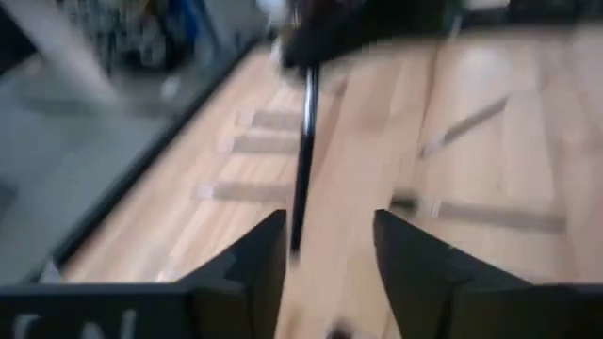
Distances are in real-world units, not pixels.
the spot at (261, 243) → the spot at (72, 193) length: 97.1 in
the spot at (111, 87) → the spot at (23, 223) length: 64.8 in
the spot at (459, 135) → the spot at (496, 115) length: 2.3 in
